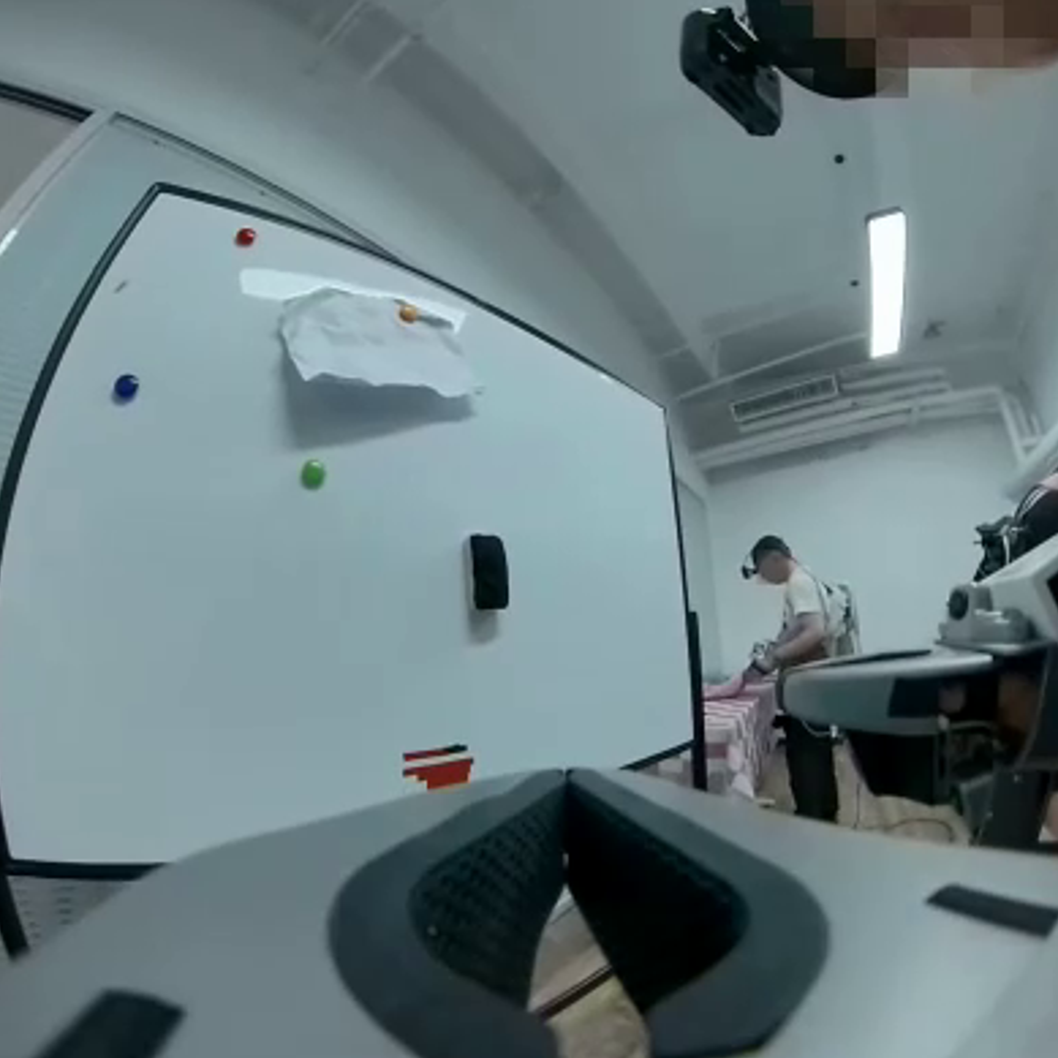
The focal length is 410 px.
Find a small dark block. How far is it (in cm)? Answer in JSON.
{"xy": [490, 572], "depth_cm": 57.5}
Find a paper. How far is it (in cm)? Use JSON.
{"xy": [368, 335], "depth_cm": 53.5}
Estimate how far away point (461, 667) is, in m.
0.555
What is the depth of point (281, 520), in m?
0.431
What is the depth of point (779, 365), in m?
3.695
